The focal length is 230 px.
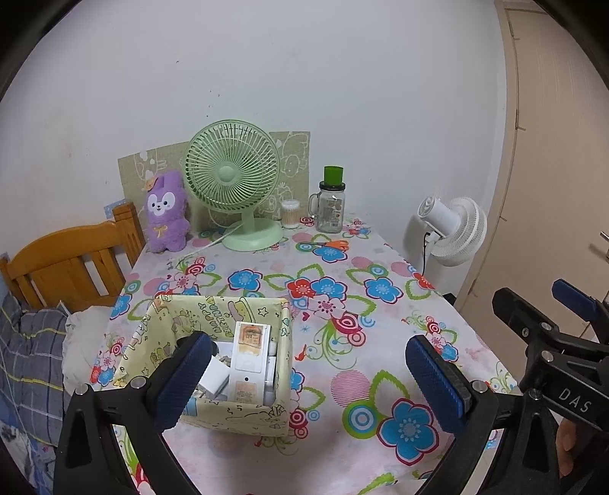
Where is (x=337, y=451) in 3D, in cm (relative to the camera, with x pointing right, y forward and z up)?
(3.7, 21.1, -21.9)

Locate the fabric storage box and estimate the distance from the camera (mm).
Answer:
[243,417], 172 mm

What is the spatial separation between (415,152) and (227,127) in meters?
0.68

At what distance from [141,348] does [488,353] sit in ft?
1.79

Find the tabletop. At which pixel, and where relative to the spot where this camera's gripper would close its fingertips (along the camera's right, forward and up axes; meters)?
[342, 274], offset (0.078, 0.372, 0.016)

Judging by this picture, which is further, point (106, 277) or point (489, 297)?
point (489, 297)

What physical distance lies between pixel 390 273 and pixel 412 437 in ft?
1.18

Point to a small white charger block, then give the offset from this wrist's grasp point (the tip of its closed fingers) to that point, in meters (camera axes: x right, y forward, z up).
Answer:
(214, 376), offset (-0.115, 0.124, -0.104)

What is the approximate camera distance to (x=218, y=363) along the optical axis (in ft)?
0.88

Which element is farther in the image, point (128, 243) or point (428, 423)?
point (128, 243)

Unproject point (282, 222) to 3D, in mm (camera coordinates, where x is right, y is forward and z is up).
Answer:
(-73, 690, 131)

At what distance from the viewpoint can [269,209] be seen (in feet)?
2.37

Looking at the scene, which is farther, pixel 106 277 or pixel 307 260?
pixel 106 277

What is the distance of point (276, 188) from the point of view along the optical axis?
0.69 metres

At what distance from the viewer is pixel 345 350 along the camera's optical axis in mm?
343

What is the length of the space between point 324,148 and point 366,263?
38.6cm

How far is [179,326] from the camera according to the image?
31.5 cm

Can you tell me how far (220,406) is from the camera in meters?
0.17

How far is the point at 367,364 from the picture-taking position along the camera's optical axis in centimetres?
31.7

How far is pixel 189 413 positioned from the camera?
0.558ft

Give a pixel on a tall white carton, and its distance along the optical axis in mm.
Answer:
(249,365), 250 mm
